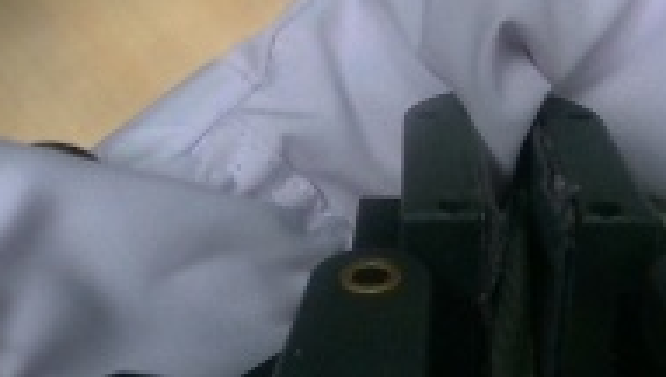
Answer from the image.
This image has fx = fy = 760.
Guess how far the spot at (468, 99) is from the lens. Report lengths in millimeters. A rough figure will do. Say it as you would aloud.
=> one hundred five millimetres
Looking at this photo, is the spot at (291, 123) or the lilac glove at (657, 36) farther from where the picture was taken?
=> the spot at (291, 123)
Is the spot at (615, 284) less than 170 millimetres away from where the picture was taken?
=> yes
